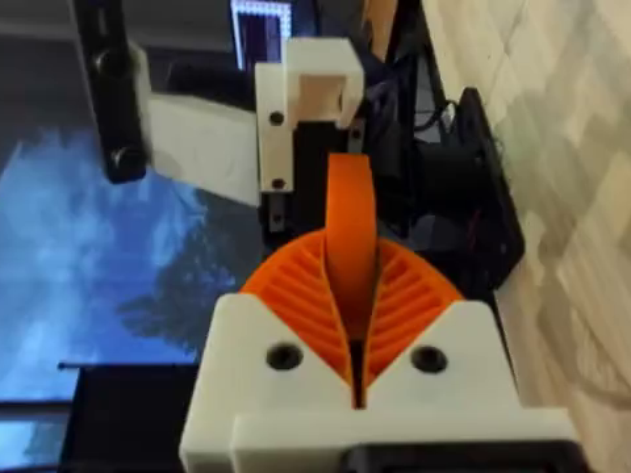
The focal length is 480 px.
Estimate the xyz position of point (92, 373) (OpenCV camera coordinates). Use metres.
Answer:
(-0.827, 0.512, 1.855)

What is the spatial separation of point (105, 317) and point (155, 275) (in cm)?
28.6

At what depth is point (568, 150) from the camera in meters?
0.303

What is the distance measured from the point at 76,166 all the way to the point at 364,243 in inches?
107.75

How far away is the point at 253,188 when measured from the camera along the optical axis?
30.8 cm

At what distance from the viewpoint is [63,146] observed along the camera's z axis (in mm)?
2592

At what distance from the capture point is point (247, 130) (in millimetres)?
292

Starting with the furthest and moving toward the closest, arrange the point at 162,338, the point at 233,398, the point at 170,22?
the point at 170,22, the point at 162,338, the point at 233,398

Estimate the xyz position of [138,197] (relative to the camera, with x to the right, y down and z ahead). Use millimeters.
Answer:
(-905, -201, 2534)

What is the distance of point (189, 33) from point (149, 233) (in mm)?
1273

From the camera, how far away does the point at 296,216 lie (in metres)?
0.291

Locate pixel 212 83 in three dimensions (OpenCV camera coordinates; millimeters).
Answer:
(-73, -109, 346)

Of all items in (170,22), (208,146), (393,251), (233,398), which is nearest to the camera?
(233,398)

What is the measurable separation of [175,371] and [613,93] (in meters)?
1.834

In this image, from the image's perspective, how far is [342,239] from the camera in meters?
0.152

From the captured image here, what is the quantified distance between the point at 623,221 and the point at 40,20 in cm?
329.5

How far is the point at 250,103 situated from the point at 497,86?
22.2 centimetres

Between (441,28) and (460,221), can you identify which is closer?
(460,221)

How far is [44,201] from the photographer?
2.479 metres

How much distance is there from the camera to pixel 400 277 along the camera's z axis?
0.479ft

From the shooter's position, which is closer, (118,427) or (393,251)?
(393,251)

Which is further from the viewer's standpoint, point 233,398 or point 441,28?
point 441,28

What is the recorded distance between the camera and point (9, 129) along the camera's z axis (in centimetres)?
259.8
